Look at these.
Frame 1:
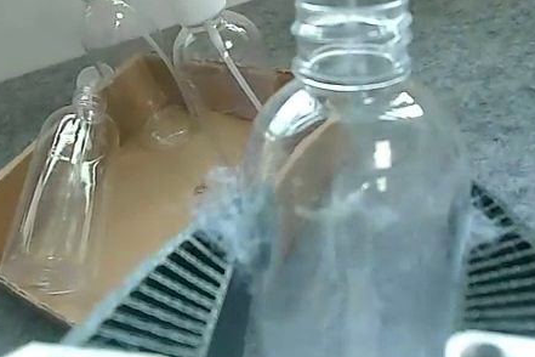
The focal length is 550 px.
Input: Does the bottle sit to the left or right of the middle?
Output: left
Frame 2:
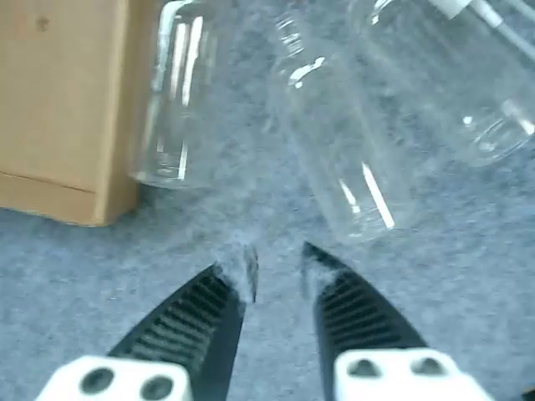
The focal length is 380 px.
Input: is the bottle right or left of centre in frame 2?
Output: right
